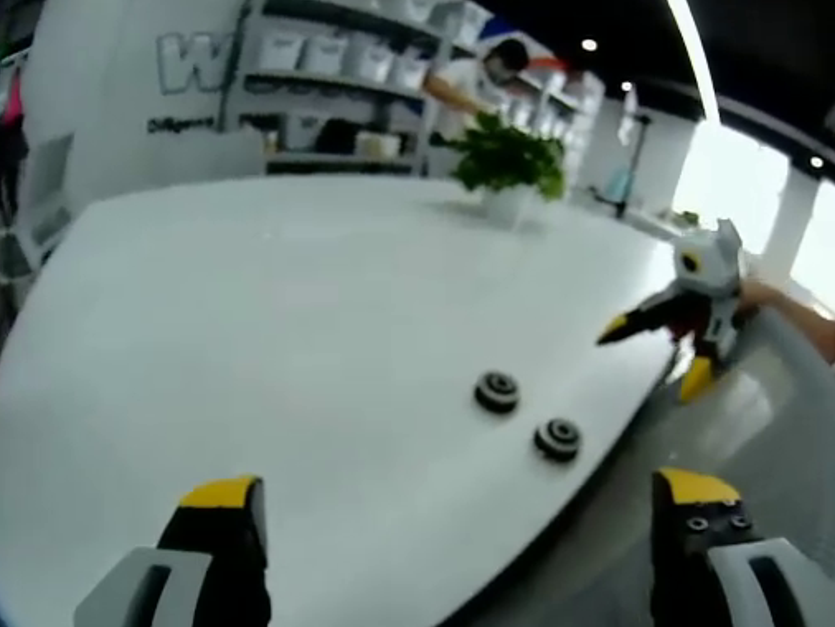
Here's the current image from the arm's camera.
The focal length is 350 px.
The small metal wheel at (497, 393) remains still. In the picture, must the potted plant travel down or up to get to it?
down
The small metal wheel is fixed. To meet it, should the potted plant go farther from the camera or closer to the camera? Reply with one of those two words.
closer
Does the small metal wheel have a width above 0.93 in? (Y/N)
Y
